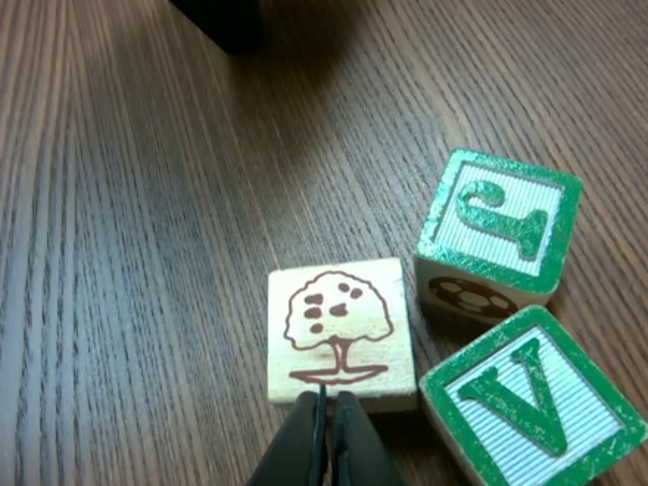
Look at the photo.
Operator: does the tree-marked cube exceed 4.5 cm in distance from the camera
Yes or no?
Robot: yes
